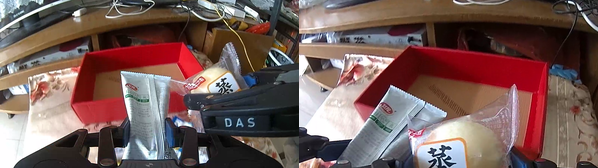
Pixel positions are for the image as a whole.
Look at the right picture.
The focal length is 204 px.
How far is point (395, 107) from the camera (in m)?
0.20
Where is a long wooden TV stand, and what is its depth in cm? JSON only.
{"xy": [488, 13], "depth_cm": 35.8}
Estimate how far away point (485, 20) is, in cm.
36.4
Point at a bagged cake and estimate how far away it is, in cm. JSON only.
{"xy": [458, 158], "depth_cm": 10.2}
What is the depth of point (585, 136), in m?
0.29
